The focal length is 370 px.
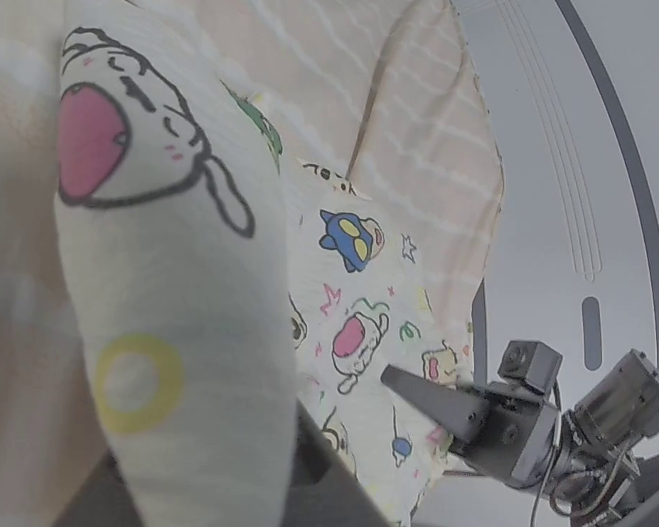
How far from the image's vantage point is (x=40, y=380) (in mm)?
99

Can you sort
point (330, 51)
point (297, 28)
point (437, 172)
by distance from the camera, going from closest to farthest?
1. point (297, 28)
2. point (330, 51)
3. point (437, 172)

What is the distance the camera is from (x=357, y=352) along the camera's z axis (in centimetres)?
21.8

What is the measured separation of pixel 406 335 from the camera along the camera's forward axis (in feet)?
0.846

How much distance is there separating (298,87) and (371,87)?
7.08 inches

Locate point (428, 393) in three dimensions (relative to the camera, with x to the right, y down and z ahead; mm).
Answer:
(61, 80, 234)

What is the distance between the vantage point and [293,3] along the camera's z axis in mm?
269

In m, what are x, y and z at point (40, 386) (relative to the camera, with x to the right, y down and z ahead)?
(-0.089, 0.047, 0.099)

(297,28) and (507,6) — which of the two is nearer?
(297,28)

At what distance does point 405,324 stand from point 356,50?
31.1cm

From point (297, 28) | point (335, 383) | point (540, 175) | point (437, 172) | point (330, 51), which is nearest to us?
point (335, 383)

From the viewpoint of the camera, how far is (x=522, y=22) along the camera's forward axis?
93.5 centimetres

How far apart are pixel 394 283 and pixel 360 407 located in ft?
0.295

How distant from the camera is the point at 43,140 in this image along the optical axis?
0.316ft

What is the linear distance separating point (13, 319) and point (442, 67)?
69.8 centimetres

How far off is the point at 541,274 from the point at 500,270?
9.5 cm

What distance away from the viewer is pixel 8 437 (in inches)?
3.47

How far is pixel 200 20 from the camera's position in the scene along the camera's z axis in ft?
0.546

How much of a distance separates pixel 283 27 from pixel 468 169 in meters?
0.438

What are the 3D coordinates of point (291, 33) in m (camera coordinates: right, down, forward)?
(-0.022, -0.183, 0.260)

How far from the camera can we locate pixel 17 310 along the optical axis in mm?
92

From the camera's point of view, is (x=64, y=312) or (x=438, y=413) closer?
(x=64, y=312)

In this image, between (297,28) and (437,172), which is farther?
(437,172)
